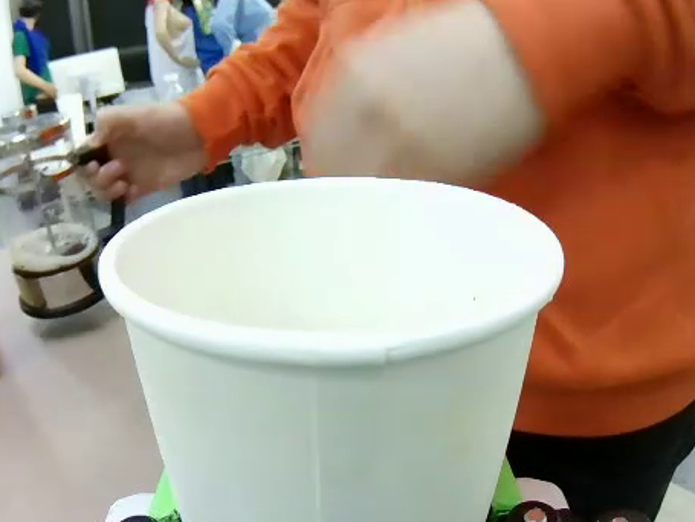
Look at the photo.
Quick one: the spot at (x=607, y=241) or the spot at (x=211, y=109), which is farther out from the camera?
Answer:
The spot at (x=211, y=109)
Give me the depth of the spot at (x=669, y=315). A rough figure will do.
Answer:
About 11 inches
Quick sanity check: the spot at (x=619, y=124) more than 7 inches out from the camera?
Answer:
Yes
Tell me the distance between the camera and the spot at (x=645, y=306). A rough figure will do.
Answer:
About 11 inches
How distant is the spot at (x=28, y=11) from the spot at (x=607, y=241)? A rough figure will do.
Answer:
About 176 inches
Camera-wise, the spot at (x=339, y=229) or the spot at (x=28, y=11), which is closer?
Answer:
The spot at (x=339, y=229)
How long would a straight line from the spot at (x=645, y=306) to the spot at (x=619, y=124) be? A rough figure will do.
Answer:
About 4 inches
